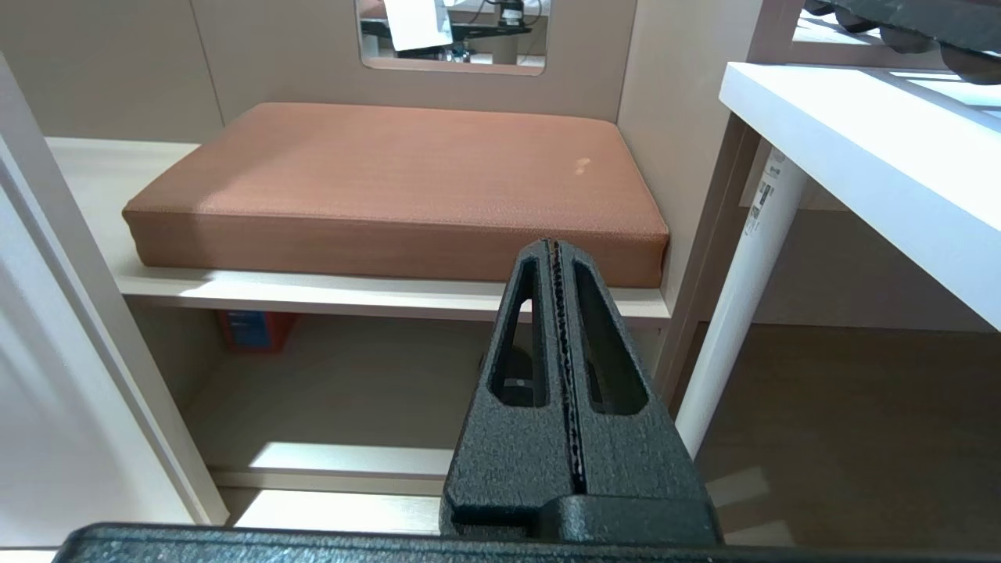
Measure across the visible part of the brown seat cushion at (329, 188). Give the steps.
Physical size ≈ 64.1 cm
Edges: (154, 181), (654, 203)
Size in the image = √((654 − 154)² + (203 − 181)²) = 500 px
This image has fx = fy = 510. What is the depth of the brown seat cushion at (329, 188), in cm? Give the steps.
Distance from the camera = focal length × physical size / size in the image = 510 × 64.1 / 500 = 65.4 cm
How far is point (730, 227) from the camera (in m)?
0.537
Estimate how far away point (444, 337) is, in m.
1.038
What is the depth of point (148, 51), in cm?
87.2
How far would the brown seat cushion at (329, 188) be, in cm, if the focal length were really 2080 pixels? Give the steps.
Distance from the camera = focal length × physical size / size in the image = 2080 × 64.1 / 500 = 266.7 cm
